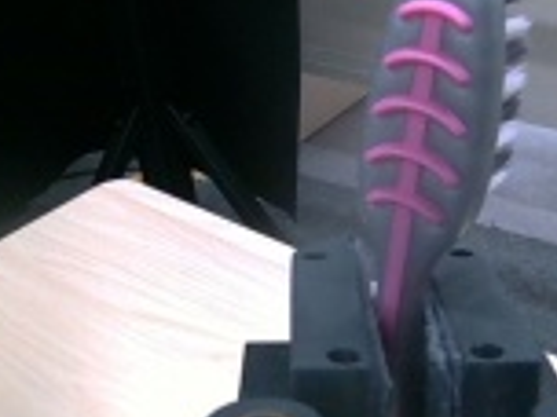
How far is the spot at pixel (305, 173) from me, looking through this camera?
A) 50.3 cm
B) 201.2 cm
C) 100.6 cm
B

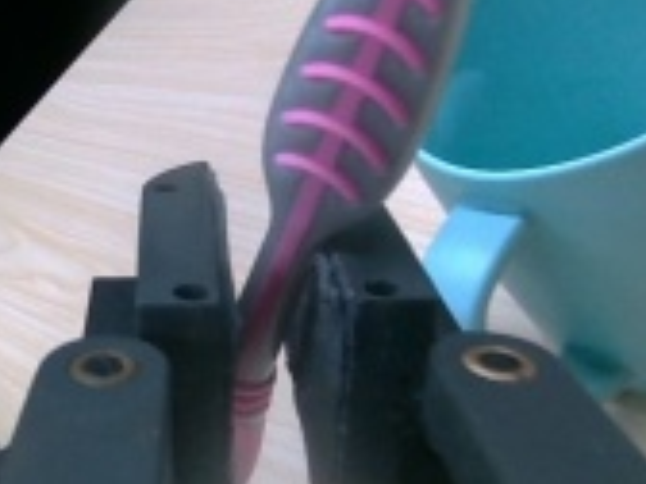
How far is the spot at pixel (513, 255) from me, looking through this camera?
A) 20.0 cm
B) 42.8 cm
A

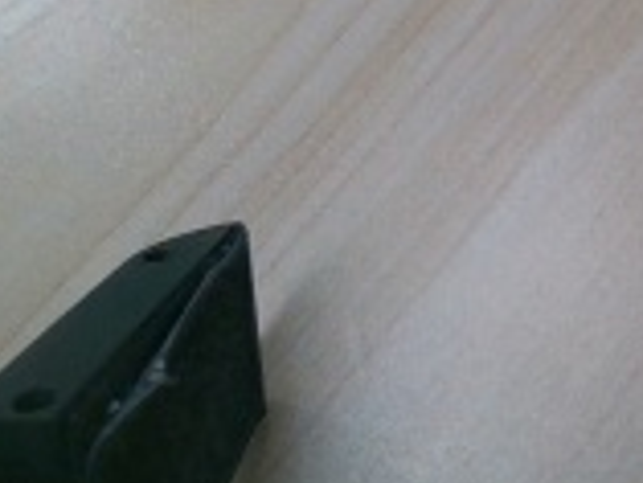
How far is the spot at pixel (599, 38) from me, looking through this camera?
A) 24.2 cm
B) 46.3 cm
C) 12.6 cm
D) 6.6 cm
C

